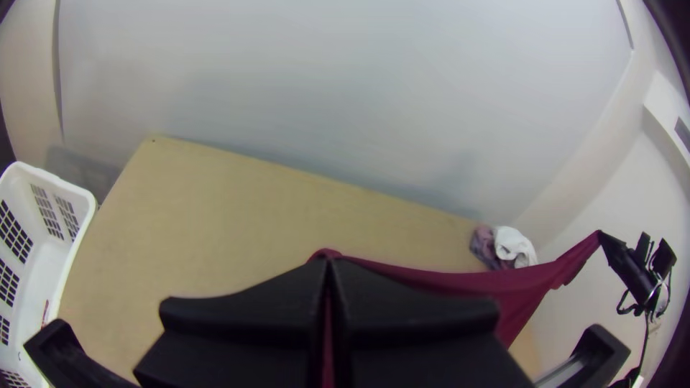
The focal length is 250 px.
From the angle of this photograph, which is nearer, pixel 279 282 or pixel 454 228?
pixel 279 282

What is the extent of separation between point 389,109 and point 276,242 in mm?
381

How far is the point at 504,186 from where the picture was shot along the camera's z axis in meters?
0.768

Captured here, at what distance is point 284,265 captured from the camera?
0.428 metres

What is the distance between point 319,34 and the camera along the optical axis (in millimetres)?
396

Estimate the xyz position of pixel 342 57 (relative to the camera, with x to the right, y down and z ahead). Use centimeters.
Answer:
(3.0, -28.2, 43.6)

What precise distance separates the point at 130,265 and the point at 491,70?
0.855m

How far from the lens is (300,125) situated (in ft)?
1.765

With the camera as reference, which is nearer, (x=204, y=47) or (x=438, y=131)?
(x=204, y=47)

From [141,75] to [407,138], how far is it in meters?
0.658

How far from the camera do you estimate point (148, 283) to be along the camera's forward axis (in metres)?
0.294

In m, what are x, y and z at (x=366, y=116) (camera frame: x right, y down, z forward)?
(0.088, -0.188, 0.540)

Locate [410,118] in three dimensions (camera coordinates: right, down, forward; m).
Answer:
(0.198, -0.193, 0.551)

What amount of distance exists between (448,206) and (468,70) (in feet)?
1.593

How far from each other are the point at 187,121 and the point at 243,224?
0.913 ft

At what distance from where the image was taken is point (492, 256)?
25.26 inches

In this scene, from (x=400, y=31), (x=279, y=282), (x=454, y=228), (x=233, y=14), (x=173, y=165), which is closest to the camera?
(x=279, y=282)

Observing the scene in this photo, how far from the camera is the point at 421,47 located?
0.424 meters

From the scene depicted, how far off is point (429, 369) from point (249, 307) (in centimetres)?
3.6

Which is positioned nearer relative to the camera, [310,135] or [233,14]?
[233,14]

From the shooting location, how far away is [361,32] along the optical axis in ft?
1.315

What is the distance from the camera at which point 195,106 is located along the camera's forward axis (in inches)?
18.20

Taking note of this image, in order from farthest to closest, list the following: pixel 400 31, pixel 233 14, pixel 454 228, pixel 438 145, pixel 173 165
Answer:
1. pixel 454 228
2. pixel 438 145
3. pixel 173 165
4. pixel 400 31
5. pixel 233 14
